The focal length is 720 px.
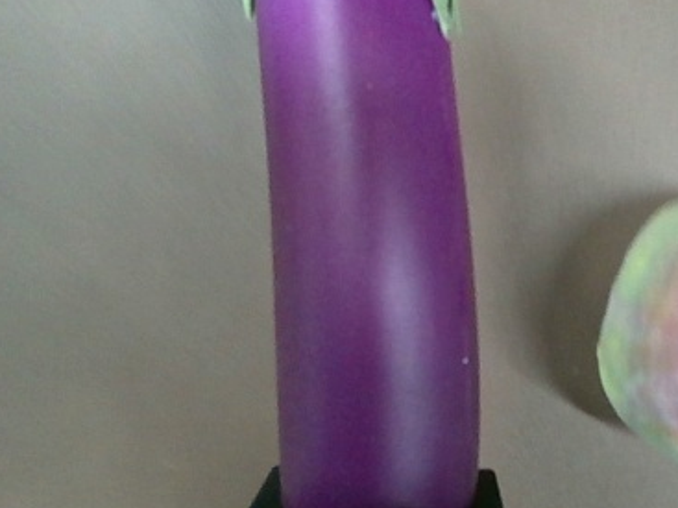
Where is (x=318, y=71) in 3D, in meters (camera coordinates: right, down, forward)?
(-0.003, -0.027, 0.106)

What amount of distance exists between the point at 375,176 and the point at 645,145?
12.6cm

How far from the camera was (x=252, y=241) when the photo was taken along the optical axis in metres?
0.221

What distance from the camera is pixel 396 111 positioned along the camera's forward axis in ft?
0.345

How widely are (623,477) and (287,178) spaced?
151 mm

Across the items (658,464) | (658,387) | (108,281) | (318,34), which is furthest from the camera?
(108,281)

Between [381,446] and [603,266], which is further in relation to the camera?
[603,266]

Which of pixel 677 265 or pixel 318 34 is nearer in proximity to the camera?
pixel 318 34

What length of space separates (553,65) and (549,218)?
0.146 ft

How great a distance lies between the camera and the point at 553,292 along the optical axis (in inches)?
8.02

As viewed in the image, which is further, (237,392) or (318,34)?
(237,392)

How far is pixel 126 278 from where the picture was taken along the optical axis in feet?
0.748

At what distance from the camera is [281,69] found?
4.31 inches

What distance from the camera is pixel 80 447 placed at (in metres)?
0.232

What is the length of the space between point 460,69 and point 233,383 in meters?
0.116

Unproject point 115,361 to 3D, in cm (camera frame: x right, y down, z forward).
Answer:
(-6.8, 3.3, 23.0)

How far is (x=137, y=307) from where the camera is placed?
0.228m

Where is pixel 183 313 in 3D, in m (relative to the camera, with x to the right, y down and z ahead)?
(-0.047, 0.018, 0.225)

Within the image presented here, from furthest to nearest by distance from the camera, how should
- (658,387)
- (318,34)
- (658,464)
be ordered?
(658,464) → (658,387) → (318,34)

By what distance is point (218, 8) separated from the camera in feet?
0.720

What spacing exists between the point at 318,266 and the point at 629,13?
0.467 ft

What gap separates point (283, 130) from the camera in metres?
0.110

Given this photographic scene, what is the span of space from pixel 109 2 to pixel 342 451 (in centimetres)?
17.0
